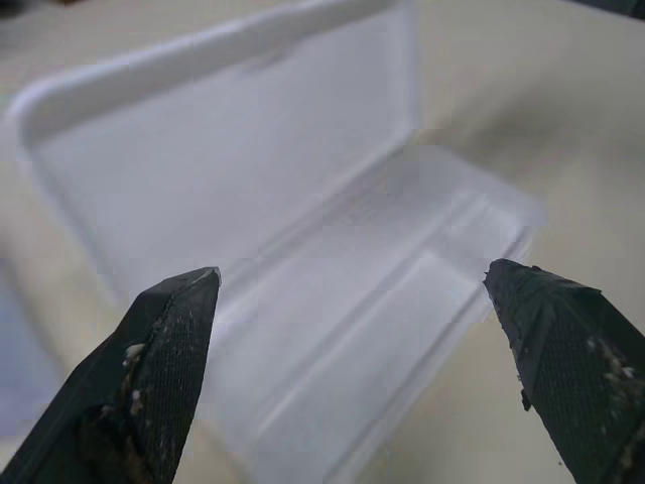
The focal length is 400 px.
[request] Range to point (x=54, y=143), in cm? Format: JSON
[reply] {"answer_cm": 11.9}
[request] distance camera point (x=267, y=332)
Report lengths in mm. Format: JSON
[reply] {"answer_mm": 178}
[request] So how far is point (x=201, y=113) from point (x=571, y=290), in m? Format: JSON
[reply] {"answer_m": 0.132}
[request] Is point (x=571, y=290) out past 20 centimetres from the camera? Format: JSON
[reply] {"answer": false}
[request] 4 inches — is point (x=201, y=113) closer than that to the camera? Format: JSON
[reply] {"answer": false}
